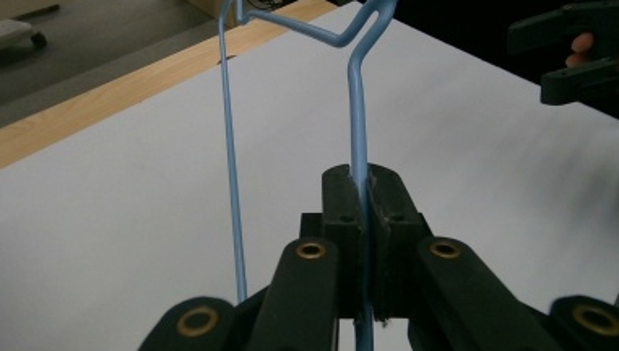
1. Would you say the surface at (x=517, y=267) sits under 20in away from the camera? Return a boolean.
true
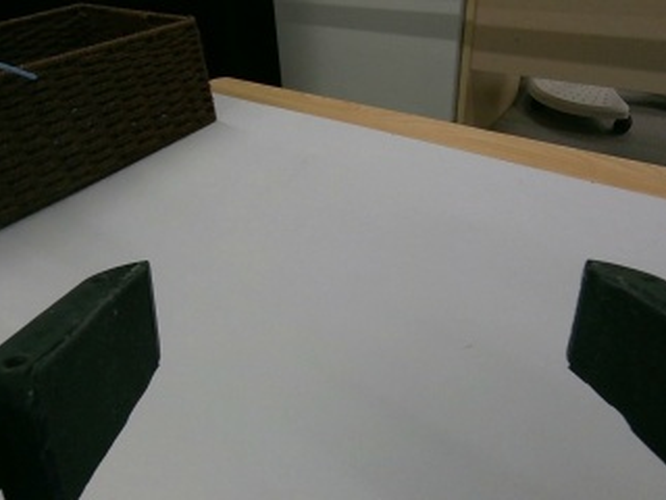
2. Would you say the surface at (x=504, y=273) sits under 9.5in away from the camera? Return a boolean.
false
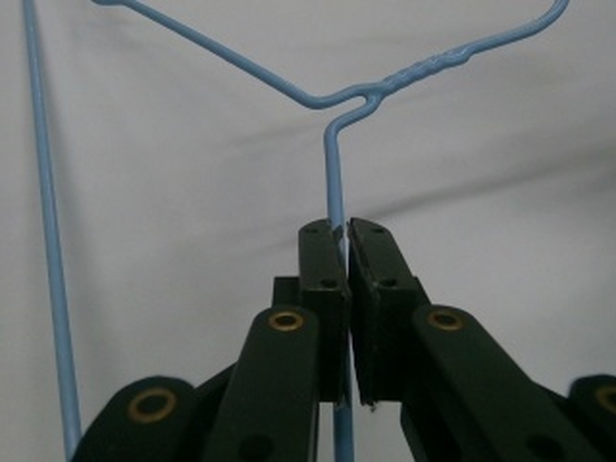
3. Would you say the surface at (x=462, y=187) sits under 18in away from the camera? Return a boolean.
true
